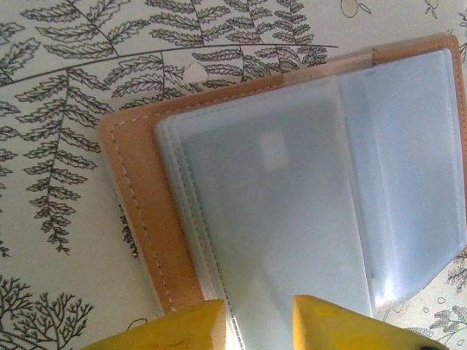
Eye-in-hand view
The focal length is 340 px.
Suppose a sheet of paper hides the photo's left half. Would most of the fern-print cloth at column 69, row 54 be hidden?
Yes
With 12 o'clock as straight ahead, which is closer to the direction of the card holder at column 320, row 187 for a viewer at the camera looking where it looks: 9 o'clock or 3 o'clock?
3 o'clock
